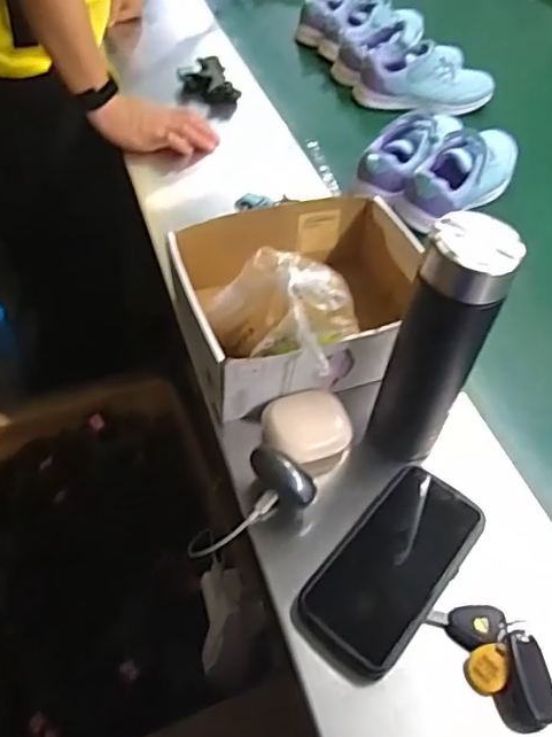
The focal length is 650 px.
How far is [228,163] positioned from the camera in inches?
33.75

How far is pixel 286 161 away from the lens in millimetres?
880

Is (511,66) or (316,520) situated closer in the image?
(316,520)

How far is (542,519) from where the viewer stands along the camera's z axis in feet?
1.848

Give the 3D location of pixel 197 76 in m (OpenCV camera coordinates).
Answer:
(-0.115, -0.434, 0.932)

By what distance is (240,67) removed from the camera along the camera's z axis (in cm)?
107.3

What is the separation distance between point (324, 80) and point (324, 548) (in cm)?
81.8

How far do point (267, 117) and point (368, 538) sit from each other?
0.667 metres

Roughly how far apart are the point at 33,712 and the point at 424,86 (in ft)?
3.178

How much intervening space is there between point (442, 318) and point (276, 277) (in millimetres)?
133

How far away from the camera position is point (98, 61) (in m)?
0.765

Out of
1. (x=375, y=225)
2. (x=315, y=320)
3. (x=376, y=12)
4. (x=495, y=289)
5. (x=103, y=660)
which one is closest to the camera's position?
(x=495, y=289)

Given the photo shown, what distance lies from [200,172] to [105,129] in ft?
0.431

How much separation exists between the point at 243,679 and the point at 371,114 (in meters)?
0.815

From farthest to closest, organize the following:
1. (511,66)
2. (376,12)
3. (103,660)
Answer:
(511,66) > (376,12) > (103,660)

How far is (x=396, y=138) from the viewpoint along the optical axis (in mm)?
840

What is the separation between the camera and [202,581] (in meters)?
0.790

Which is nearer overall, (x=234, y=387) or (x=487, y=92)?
(x=234, y=387)

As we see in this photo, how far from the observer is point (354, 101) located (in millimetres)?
1003

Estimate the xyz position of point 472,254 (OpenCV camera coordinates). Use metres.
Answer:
(0.130, -0.076, 0.424)

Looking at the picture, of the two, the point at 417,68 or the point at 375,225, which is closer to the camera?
the point at 375,225

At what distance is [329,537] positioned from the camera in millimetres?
527

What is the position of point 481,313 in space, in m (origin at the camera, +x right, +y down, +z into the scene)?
(0.146, -0.039, 0.457)
